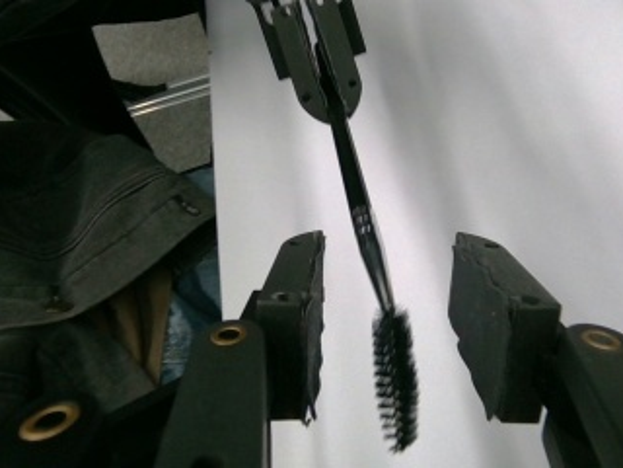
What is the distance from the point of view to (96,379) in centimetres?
28.7

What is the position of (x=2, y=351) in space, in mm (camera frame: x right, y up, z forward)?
(-172, -66, 250)

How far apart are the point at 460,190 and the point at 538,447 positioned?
0.399 feet

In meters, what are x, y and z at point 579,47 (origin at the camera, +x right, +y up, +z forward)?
(0.154, 0.107, 0.230)

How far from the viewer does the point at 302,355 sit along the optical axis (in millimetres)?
76

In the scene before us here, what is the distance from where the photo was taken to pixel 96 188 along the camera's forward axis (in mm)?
337

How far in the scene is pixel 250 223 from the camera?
244 mm

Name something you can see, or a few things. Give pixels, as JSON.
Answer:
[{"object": "thin black brush", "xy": [396, 375]}]

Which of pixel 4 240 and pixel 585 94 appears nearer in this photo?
pixel 585 94

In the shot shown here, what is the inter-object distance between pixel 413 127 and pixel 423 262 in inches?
3.25

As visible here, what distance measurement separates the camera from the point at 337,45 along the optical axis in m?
0.137

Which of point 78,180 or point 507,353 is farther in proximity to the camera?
point 78,180

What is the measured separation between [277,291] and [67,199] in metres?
0.310

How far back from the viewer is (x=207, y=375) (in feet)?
0.208

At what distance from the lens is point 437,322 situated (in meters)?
0.192

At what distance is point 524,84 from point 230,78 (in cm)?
18.9

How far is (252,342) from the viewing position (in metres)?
0.070

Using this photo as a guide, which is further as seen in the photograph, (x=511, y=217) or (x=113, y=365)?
(x=113, y=365)
